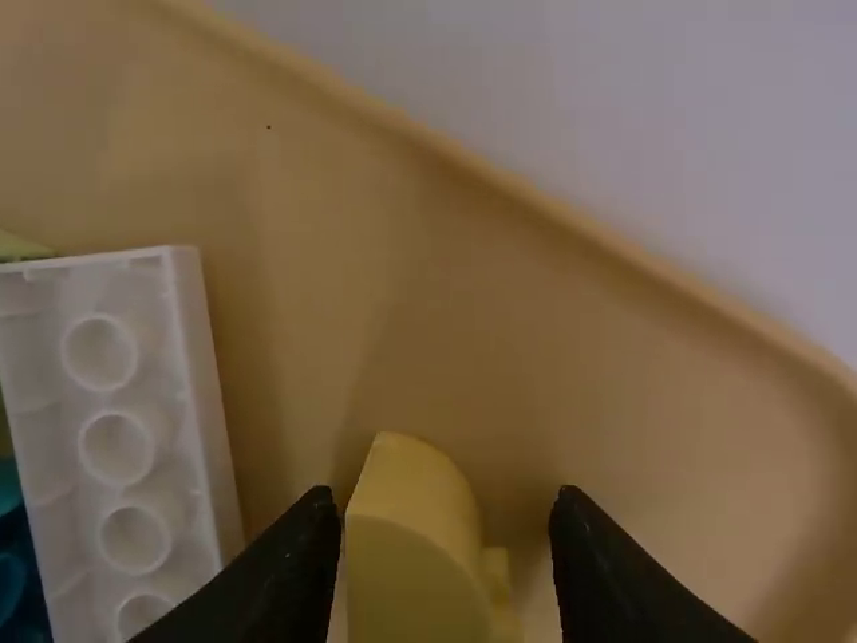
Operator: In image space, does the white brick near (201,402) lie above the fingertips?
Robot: yes
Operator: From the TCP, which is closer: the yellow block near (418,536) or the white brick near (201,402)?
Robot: the yellow block
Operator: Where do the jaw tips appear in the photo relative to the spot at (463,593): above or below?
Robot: above
